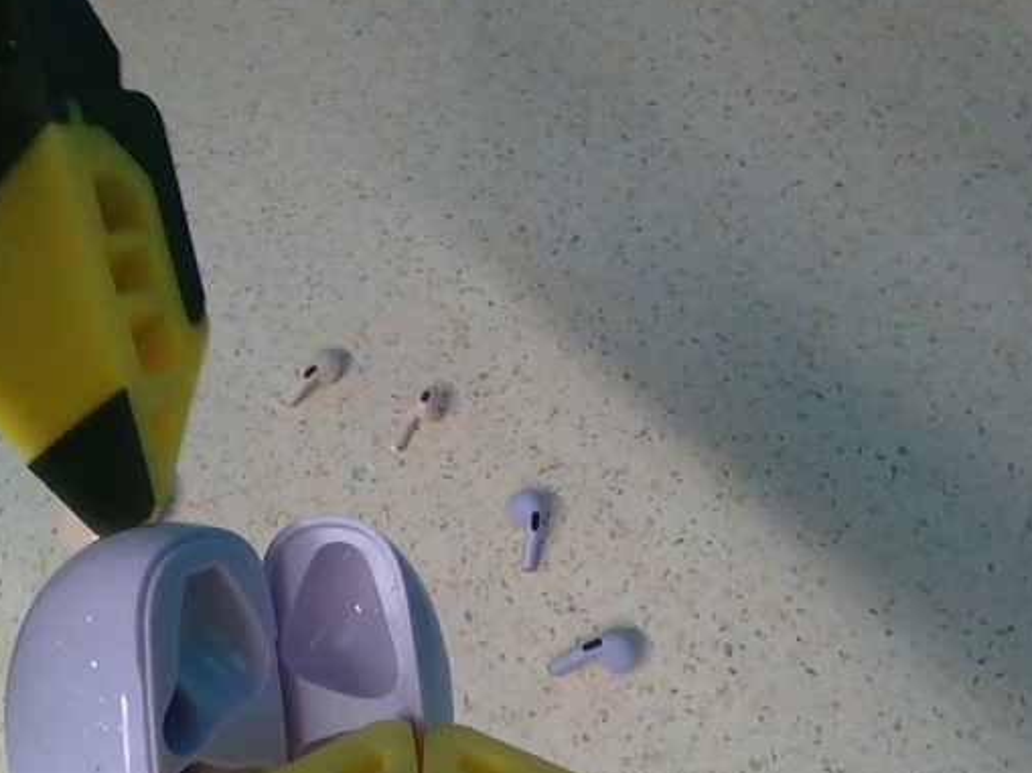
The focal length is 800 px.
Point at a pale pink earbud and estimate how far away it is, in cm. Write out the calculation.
Location: (323, 370)
Endpoints: (289, 404), (342, 351)
Apparent size = √((342 − 289)² + (404 − 351)²) = 75 px
Physical size ≈ 3.6 cm
Distance = focal length × physical size ÷ apparent size = 800 × 3.6 ÷ 75 = 38.4 cm
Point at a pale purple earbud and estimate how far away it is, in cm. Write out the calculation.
Location: (617, 646)
Endpoints: (564, 652), (639, 649)
Apparent size = √((639 − 564)² + (652 − 649)²) = 75 px
Physical size ≈ 2.7 cm
Distance = focal length × physical size ÷ apparent size = 800 × 2.7 ÷ 75 = 28.8 cm
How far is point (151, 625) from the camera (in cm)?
8.0
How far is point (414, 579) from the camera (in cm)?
9.5
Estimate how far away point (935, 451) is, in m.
0.30
